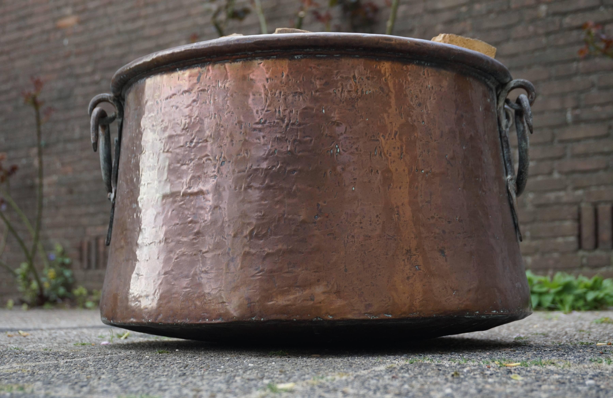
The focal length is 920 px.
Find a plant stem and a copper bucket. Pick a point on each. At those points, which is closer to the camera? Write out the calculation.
Plant stem: at (38, 196), depth: about 305.0 cm
Copper bucket: at (313, 189), depth: about 113.9 cm
Comparison: 113.9 < 305.0
Closer to the camera: copper bucket
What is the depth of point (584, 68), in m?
2.195
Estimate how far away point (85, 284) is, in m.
2.968
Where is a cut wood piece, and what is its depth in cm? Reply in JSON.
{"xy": [466, 43], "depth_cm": 134.7}
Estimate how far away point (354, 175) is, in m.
1.144
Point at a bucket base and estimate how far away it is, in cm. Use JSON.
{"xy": [326, 329], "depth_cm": 113.6}
